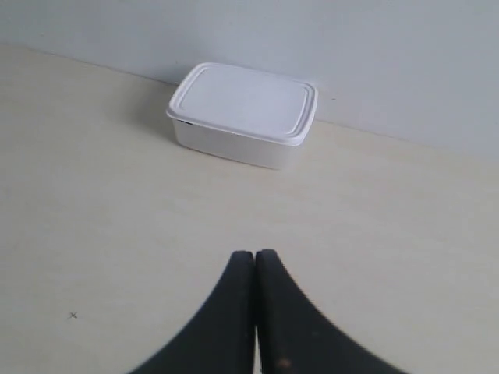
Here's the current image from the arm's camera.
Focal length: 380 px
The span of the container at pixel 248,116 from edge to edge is 187 mm.
